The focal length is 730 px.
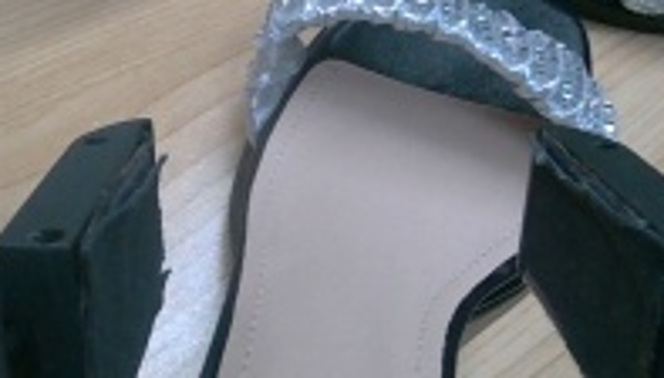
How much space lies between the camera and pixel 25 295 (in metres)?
0.07

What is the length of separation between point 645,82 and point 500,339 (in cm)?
11.4

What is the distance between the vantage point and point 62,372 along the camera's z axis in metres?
0.07

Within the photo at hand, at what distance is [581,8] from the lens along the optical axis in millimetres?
256

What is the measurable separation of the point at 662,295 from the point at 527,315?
0.391ft

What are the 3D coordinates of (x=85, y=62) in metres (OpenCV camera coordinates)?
(-0.070, -0.036, 0.203)

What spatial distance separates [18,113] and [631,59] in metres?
0.20

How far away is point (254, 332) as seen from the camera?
0.462 feet

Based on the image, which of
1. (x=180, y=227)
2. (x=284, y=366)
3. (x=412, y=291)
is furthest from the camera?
(x=180, y=227)

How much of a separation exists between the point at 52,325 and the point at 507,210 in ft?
0.45

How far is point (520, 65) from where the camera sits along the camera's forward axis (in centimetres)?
17.7

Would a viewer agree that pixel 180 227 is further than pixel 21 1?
No

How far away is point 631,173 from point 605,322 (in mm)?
19

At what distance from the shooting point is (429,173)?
189 mm

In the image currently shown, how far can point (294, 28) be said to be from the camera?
0.574 ft

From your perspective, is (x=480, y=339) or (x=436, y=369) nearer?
(x=436, y=369)

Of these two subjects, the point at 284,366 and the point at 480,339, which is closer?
the point at 284,366

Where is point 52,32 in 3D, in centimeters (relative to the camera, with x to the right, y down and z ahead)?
(-8.0, -4.5, 20.6)

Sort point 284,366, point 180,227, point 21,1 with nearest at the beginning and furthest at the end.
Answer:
point 284,366
point 180,227
point 21,1

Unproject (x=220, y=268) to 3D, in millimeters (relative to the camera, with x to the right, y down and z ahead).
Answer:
(-28, 20, 182)

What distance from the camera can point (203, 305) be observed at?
0.576 ft

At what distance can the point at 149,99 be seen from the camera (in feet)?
0.66

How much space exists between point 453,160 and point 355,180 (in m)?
0.03
